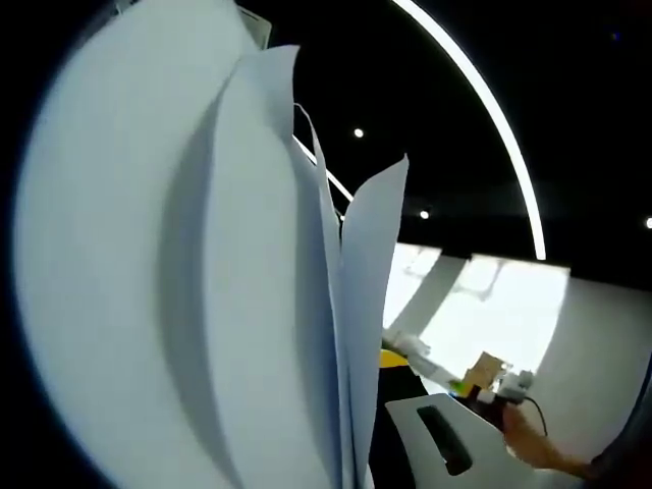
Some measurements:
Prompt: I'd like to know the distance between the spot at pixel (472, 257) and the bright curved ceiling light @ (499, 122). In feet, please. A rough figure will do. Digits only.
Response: 8

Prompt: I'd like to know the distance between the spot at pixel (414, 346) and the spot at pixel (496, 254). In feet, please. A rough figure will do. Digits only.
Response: 6

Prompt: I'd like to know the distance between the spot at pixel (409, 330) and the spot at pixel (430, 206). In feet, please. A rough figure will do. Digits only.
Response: 7

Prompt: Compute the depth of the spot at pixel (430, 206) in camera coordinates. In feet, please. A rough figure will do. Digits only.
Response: 11

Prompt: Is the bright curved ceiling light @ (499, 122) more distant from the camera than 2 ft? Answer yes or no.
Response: Yes.

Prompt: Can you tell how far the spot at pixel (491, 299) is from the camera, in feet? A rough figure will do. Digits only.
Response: 8

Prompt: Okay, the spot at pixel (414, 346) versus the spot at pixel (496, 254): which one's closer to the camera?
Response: spot at pixel (414, 346)

